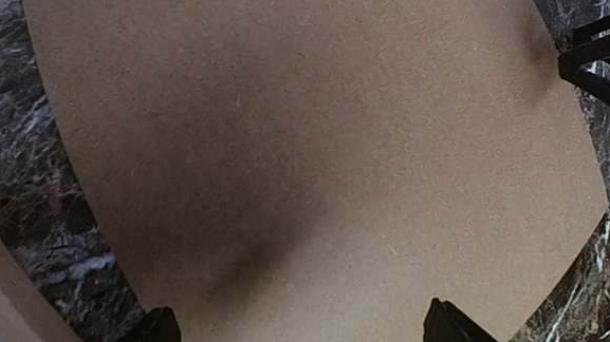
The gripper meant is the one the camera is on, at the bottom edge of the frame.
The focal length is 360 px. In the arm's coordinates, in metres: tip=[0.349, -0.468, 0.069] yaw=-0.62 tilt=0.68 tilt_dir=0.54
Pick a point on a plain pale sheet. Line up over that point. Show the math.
Plain pale sheet: pixel (322, 128)
Spot straight below the gripper: (266, 291)
Offset right in the image: about 0.025 m
Offset up in the image: about 0.068 m
Image right, in the arm's axes = (cos(yaw), sin(yaw)) = (cos(-0.62), sin(-0.62)) = (0.814, -0.581)
Image up, in the arm's axes = (-sin(yaw), cos(yaw)) = (0.581, 0.814)
Move = offset right * image right + offset up * image up = 0.025 * (0.814, -0.581) + 0.068 * (0.581, 0.814) = (0.060, 0.041) m
Target = tip + move = (0.349, -0.468) + (0.060, 0.041) = (0.409, -0.427) m
Length of the move = sqrt(0.060^2 + 0.041^2) = 0.073 m
Already lined up (within 0.02 m)? 0.073 >= 0.02, so no
